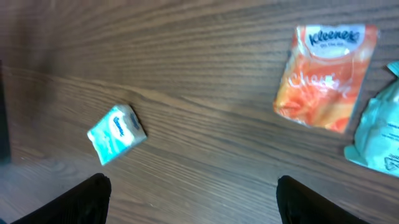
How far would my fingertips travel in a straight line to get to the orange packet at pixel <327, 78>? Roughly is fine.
121 millimetres.
